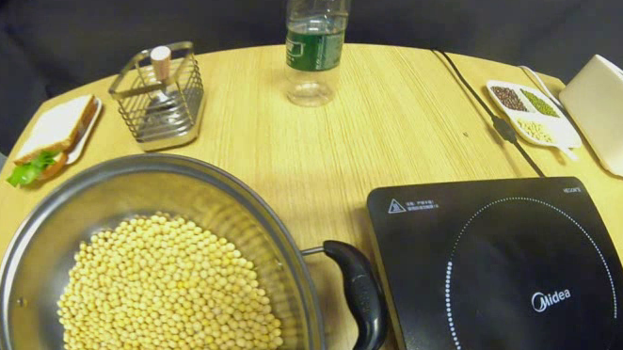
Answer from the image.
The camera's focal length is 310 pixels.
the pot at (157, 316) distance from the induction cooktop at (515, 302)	10.7 inches.
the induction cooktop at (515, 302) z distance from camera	6.1 inches.
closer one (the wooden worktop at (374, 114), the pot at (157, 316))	The pot.
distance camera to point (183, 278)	8.4 inches.
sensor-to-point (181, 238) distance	9.2 inches.
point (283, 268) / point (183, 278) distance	3.9 inches.
